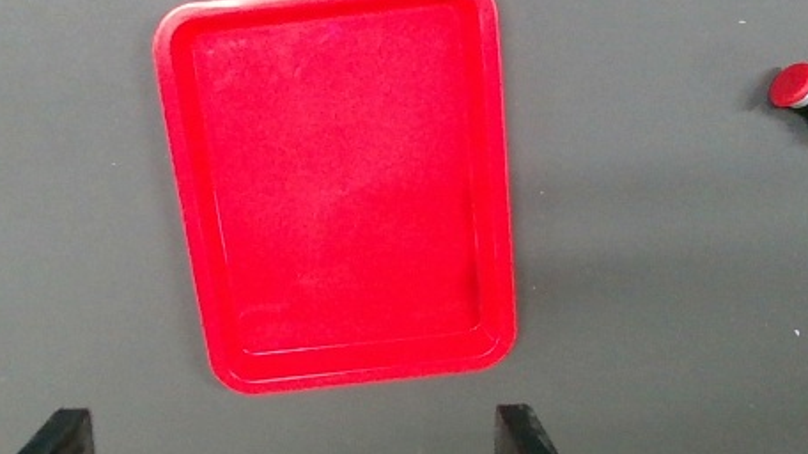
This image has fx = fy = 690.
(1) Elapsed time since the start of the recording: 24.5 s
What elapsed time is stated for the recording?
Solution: 24.5 seconds
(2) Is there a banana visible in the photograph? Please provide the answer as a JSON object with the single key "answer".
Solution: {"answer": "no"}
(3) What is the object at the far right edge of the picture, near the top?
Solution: It is a small, round red object with a pale rim, only partly within view.
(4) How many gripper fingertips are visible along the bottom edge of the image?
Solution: Two fingertips
(5) Given the gripper's current pointing direction, how far ahead of the fingertips is the red tray seen at (179, 204)? Answer in a sentence.
Solution: That'd be 39.8 centimetres.
(6) Would a move to the left bring the gripper in line with the red tray seen at (179, 204)?
Solution: Yes
(7) Am I supposed to move up or down in my camera frame to point at the red tray seen at (179, 204)? Tell me briefly.
Solution: Up.
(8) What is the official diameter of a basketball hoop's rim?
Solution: The rim of a regulation basketball hoop has an inside diameter of 18 inches, or approximately 46 centimetres.
